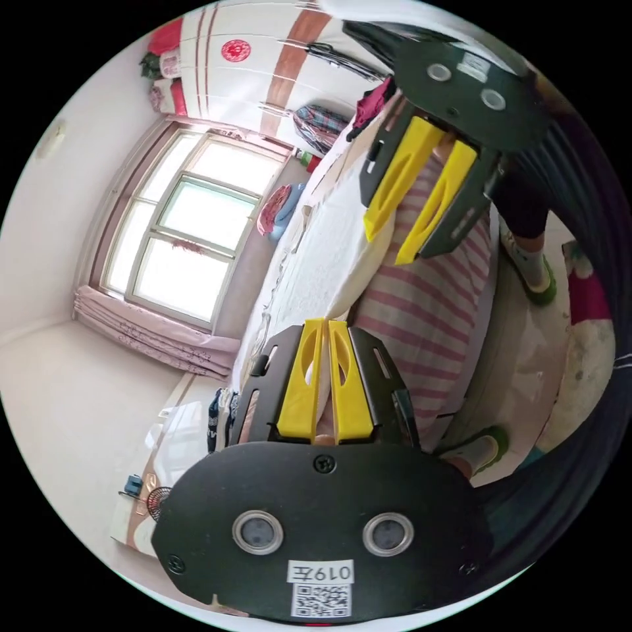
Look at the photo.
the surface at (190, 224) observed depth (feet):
8.9
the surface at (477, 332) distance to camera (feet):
1.8
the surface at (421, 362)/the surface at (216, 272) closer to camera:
surface at (421, 362)
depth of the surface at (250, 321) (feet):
8.3
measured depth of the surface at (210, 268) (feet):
9.9
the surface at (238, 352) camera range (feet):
8.9
